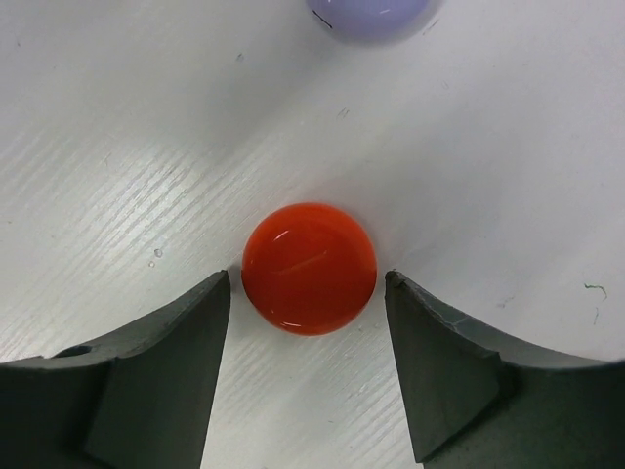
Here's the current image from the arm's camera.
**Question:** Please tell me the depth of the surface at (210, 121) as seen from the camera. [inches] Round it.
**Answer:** 6

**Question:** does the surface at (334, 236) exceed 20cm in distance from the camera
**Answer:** no

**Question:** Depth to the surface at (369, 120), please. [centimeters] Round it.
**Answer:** 14

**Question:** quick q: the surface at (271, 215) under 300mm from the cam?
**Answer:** yes

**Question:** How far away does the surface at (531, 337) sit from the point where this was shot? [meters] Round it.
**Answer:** 0.16

